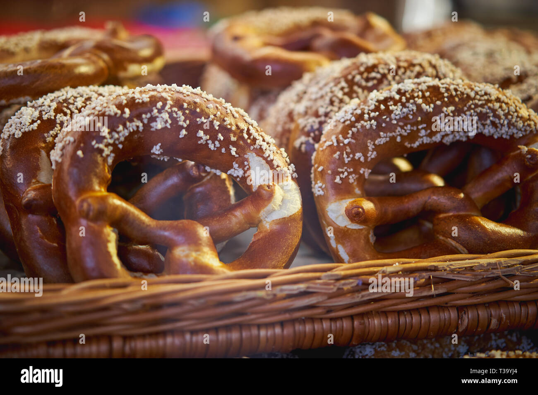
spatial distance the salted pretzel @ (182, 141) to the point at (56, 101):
9.1 centimeters
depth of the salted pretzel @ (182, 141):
32.4 centimeters
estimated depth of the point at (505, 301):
32.4 centimeters
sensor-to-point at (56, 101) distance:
35.5 centimeters
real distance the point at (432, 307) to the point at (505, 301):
4.5 centimeters
